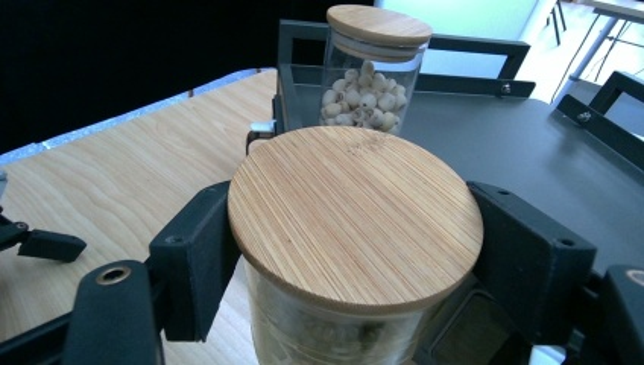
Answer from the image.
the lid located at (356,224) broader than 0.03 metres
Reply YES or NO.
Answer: YES
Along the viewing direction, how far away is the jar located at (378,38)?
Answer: approximately 0.183 metres
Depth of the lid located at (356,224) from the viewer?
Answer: approximately 0.078 metres
